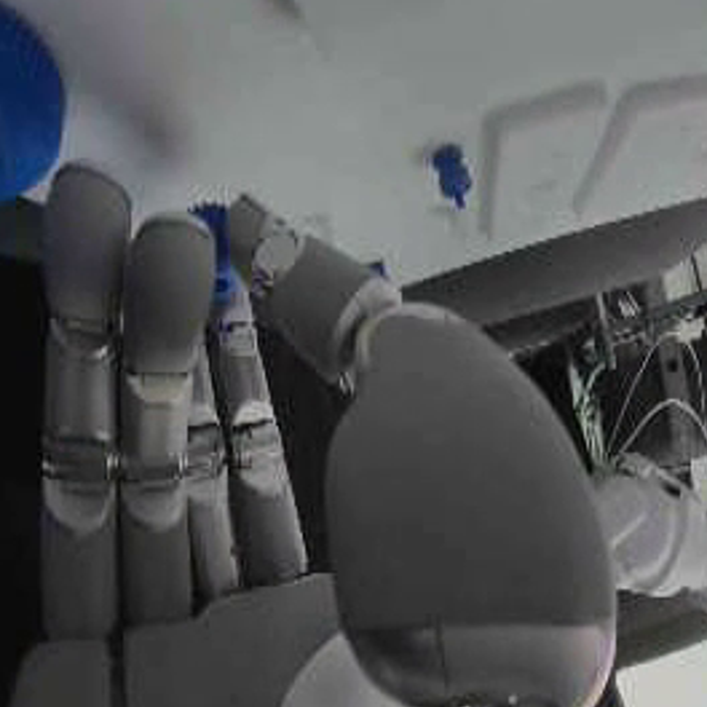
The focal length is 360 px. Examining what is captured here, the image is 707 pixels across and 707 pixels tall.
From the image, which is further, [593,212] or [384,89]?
[593,212]

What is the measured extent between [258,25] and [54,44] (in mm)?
53

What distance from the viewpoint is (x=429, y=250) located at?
248 millimetres

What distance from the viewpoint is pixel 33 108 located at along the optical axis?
5.9 centimetres

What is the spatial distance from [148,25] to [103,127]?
36 millimetres

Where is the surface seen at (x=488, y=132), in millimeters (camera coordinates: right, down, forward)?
(58, -74, 138)

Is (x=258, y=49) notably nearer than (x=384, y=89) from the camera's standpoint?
Yes

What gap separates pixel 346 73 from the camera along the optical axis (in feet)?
0.329

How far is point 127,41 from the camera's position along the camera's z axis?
2.63 inches

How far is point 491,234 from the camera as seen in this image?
0.757ft

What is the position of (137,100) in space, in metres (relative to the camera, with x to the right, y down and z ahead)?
(-0.061, -0.061, 0.084)

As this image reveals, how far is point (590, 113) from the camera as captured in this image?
0.121 m

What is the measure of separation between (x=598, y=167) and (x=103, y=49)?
0.717 ft

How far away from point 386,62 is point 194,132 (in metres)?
0.065

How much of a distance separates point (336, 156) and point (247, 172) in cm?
3.5

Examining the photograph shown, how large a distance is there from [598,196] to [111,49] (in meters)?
0.263

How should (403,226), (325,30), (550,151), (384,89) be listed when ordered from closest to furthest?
(325,30), (384,89), (550,151), (403,226)

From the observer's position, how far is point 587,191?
18.6 centimetres

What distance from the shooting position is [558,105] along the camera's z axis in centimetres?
12.1

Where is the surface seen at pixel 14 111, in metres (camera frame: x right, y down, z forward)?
(-0.078, -0.048, 0.054)

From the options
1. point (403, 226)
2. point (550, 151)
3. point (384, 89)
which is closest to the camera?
point (384, 89)

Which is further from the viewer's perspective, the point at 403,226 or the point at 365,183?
the point at 403,226

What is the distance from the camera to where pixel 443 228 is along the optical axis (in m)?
0.221
